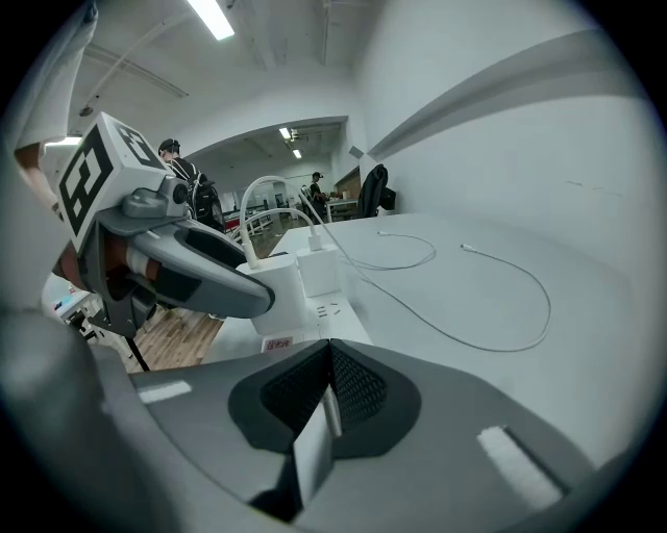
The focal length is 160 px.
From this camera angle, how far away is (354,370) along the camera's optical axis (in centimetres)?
7.3

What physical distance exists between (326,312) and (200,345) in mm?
1635

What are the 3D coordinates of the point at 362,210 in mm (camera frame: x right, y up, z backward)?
(329, 636, -1792)

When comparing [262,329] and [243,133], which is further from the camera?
[243,133]

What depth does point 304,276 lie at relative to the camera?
0.548 feet

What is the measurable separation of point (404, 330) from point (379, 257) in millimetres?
205

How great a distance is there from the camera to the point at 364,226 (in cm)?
67.1

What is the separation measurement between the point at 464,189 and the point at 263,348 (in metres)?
1.327

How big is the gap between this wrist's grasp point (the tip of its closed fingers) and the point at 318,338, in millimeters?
24

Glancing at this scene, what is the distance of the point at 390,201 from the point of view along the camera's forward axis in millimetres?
1801

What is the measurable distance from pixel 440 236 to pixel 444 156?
3.417 ft

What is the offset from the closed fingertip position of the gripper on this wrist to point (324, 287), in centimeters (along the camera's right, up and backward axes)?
(-0.4, 2.5, -7.3)

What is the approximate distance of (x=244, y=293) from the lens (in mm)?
93

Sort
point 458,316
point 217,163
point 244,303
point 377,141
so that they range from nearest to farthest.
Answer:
1. point 244,303
2. point 458,316
3. point 377,141
4. point 217,163

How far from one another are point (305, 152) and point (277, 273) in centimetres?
598.3

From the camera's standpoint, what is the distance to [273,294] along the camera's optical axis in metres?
0.116

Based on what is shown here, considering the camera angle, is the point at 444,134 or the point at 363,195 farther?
the point at 363,195

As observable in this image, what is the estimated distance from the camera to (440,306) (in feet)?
0.581

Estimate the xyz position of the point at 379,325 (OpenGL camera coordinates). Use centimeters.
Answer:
(5.3, -7.1, -17.1)

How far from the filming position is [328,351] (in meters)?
0.100

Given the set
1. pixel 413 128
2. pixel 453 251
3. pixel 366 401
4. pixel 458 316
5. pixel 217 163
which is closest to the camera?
pixel 366 401

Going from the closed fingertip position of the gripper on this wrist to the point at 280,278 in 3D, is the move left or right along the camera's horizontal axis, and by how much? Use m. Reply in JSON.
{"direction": "left", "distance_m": 0.036}

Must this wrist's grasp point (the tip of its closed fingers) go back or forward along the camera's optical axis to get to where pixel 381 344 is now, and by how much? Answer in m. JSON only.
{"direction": "forward", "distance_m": 0.040}

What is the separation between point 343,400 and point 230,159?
258.43 inches

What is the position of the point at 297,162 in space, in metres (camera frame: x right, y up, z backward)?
(-1.263, 3.469, -4.737)

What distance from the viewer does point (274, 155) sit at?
4545 mm

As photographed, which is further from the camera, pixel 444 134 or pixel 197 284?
pixel 444 134
